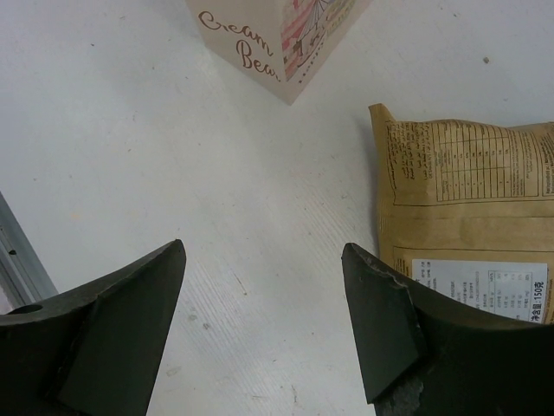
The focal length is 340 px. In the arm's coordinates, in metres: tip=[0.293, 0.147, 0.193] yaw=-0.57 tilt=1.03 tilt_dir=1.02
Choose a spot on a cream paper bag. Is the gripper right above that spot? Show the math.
Cream paper bag: pixel (280, 41)
Where the gripper would land: (275, 257)
Gap right in the image ≈ 0.005 m
Gap up in the image ≈ 0.149 m
Image right, in the arm's axes = (cos(yaw), sin(yaw)) = (cos(-0.57), sin(-0.57)) = (0.842, -0.540)
Image up, in the arm's axes = (-sin(yaw), cos(yaw)) = (0.540, 0.842)
Move = gap right · image right + gap up · image up = 0.005 · (0.842, -0.540) + 0.149 · (0.540, 0.842) = (0.085, 0.123) m
New position = tip + move = (0.293, 0.147) + (0.085, 0.123) = (0.378, 0.270) m
Distance to move = √(0.085² + 0.123²) = 0.150 m
Lined up (within 0.02 m)? 0.150 ≥ 0.02, so no
